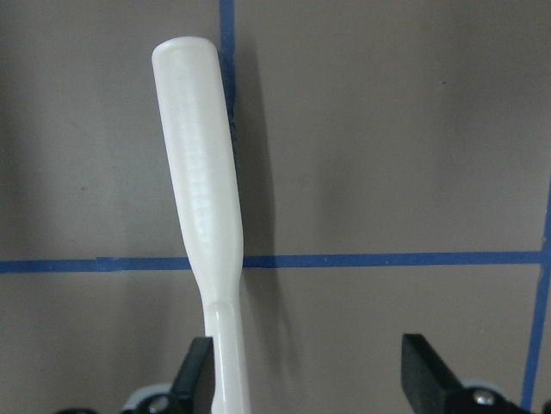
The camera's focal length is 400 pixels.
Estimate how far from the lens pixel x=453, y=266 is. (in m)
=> 0.305m
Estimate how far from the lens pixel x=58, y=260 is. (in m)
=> 0.297m
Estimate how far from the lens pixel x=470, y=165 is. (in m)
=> 0.291m
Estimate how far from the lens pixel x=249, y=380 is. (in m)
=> 0.319m
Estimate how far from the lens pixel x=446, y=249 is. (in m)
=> 0.303m
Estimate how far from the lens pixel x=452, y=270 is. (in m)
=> 0.306m
